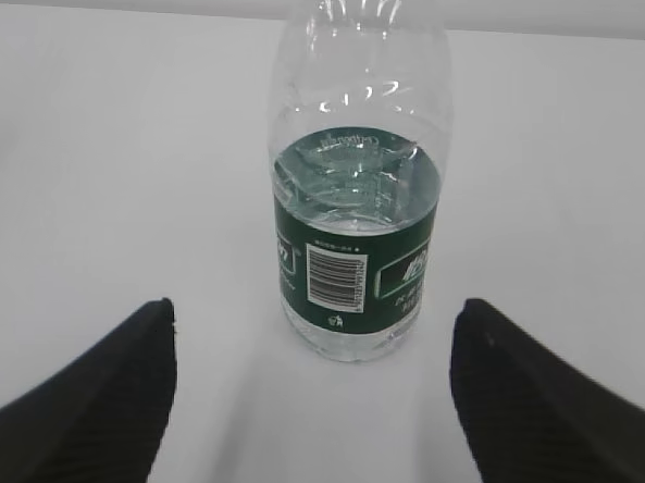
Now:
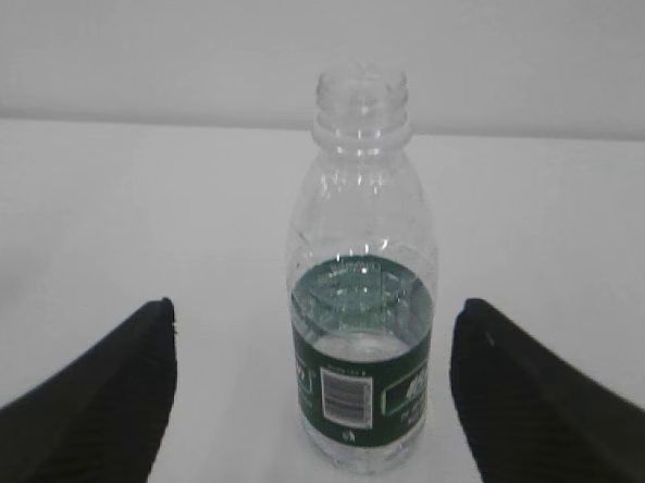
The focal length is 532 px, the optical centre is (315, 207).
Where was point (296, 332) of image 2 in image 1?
[278, 204]
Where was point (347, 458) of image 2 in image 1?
[332, 345]
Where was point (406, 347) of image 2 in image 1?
[406, 222]
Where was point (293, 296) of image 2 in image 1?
[276, 161]
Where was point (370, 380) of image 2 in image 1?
[364, 257]
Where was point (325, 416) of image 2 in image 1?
[310, 299]
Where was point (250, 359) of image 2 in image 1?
[229, 246]
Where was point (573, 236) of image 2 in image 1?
[586, 128]
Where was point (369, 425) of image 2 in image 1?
[359, 309]
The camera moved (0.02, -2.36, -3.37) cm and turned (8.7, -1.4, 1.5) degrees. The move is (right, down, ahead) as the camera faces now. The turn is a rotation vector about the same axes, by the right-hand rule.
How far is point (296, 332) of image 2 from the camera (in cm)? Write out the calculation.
Match in image 1: (278, 204)
Lens distortion: small
With the camera's turn undone = (278, 204) rotated by (-8.7, 1.4, -1.5) degrees = (292, 286)
Parallax in y = 286 - 332 = -46 px
Pixels from centre = 286 - 207 = 79 px
Depth = (focal length * move down - pixels from centre * move ahead) / parallax = (532 * (-2.36) - 79 * (-3.37)) / (-46) = (-1255.52 - (-266.23)) / (-46) = -989.29 / (-46) = 21.5 cm
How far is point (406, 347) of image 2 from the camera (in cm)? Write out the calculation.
Match in image 1: (406, 222)
Lens distortion: small
With the camera's turn undone = (406, 222) rotated by (-8.7, 1.4, -1.5) degrees = (422, 301)
Parallax in y = 301 - 347 = -46 px
Pixels from centre = 301 - 207 = 94 px
Depth = (focal length * move down - pixels from centre * move ahead) / parallax = (532 * (-2.36) - 94 * (-3.37)) / (-46) = (-1255.52 - (-316.78)) / (-46) = -938.74 / (-46) = 20.4 cm
